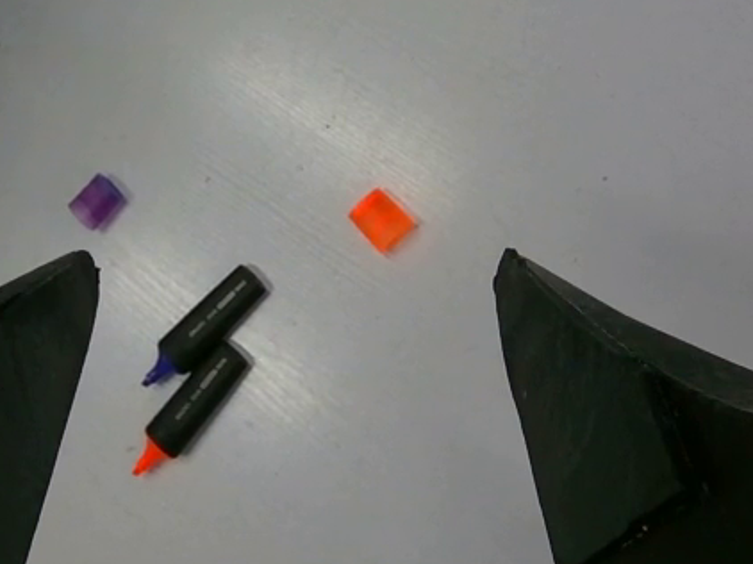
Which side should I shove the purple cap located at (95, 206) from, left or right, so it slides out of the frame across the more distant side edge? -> Left
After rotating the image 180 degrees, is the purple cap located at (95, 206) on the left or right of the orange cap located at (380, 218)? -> Right
